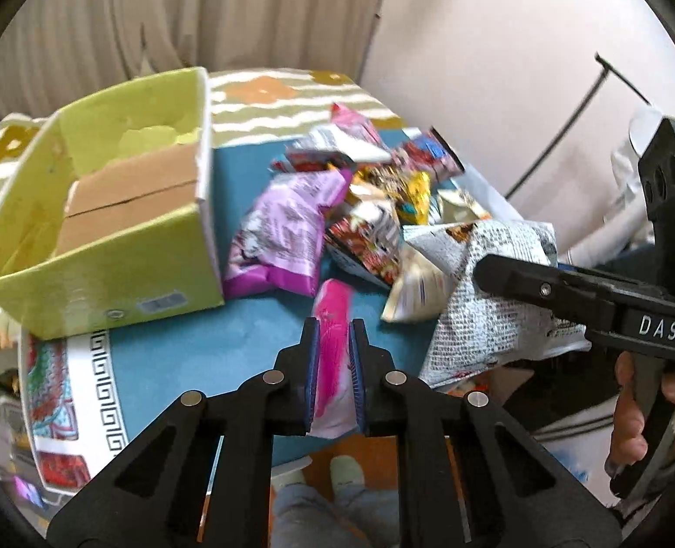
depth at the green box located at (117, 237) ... 11.1 cm
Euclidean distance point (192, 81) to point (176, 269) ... 29.8 cm
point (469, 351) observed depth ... 12.3 cm
